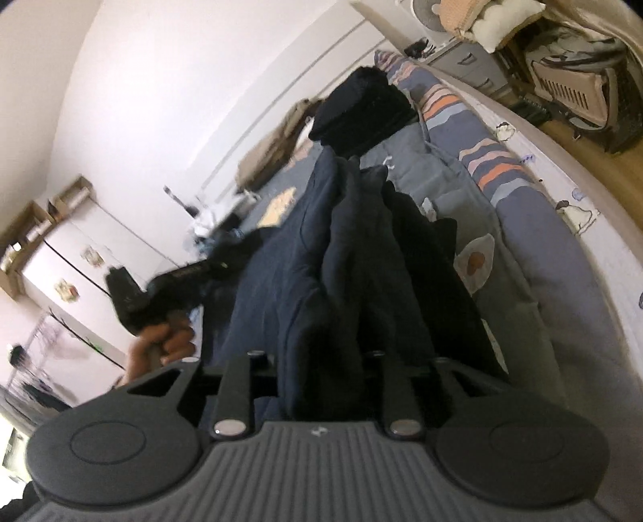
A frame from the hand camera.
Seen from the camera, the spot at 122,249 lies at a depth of 8.1 ft.
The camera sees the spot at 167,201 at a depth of 7.6 ft.
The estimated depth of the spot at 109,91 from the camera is 5.3 ft.
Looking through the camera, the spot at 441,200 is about 1.3 ft away.
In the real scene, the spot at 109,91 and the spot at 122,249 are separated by 4.9 ft, point to point.
